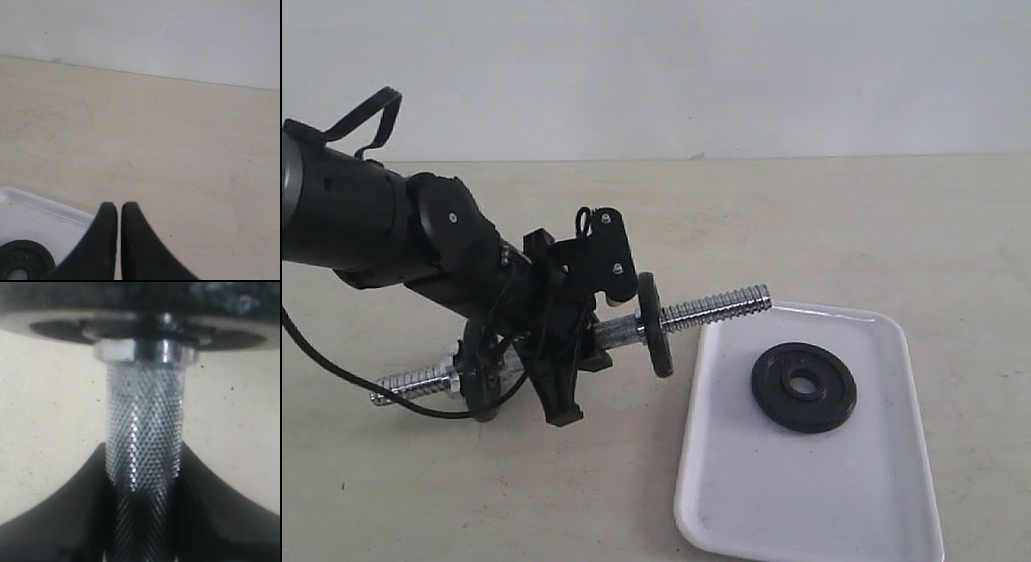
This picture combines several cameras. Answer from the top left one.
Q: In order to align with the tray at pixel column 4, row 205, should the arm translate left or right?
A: left
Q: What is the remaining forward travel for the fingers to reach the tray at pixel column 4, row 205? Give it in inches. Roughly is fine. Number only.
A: 11
